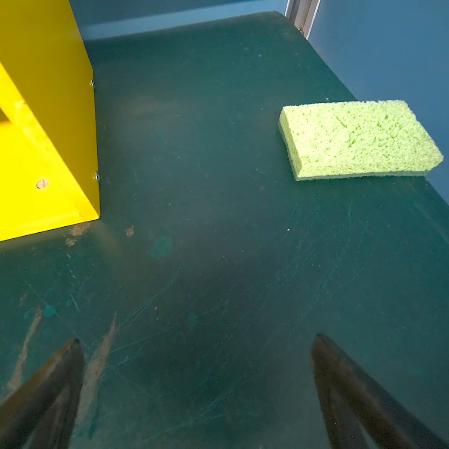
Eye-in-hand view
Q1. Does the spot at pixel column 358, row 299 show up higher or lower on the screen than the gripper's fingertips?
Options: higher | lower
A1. higher

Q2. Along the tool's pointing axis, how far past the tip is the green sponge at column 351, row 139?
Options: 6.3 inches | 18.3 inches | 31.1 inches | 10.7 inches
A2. 6.3 inches

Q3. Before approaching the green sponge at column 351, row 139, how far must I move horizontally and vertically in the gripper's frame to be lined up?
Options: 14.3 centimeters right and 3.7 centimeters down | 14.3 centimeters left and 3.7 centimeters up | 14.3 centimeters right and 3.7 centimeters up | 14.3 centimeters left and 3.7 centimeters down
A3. 14.3 centimeters right and 3.7 centimeters up

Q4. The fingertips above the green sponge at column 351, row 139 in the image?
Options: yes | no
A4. no

